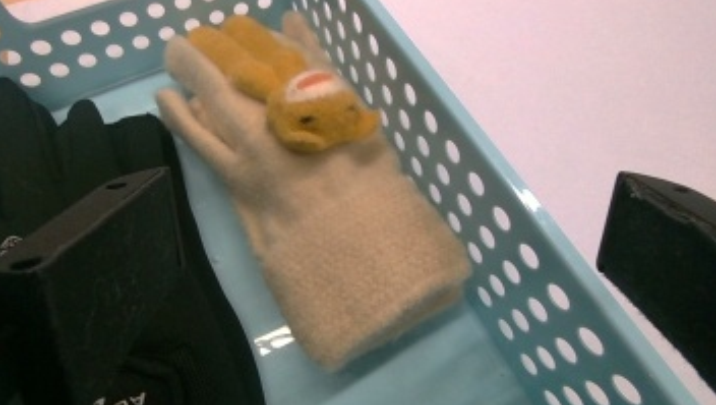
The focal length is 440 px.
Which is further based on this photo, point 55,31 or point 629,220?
point 55,31

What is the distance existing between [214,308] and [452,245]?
0.10 metres

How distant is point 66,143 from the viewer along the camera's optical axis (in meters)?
0.21

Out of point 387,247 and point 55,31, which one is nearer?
point 387,247

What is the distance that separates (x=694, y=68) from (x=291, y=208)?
0.27 m

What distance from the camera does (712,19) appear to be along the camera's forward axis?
0.971 ft

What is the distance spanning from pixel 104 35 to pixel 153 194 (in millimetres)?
202

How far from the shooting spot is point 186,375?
0.517ft

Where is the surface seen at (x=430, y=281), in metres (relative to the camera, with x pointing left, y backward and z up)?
(-0.027, -0.163, -0.029)

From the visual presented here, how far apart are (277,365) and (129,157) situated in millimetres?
116

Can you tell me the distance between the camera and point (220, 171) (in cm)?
20.3

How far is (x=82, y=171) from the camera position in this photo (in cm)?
19.3

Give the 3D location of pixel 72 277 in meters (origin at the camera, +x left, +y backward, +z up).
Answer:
(0.041, -0.064, -0.011)

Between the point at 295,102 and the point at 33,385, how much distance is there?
0.13 meters

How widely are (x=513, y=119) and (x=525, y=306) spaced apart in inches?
5.24

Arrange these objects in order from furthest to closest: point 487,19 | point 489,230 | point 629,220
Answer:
point 487,19
point 489,230
point 629,220

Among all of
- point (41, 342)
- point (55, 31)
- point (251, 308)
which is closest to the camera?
point (41, 342)

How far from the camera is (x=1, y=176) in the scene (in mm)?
195

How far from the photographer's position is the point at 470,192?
159 mm

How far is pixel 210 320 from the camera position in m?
0.17

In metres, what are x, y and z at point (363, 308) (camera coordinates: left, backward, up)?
(-0.002, -0.161, -0.038)

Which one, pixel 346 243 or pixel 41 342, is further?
pixel 346 243

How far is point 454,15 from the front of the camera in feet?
0.96
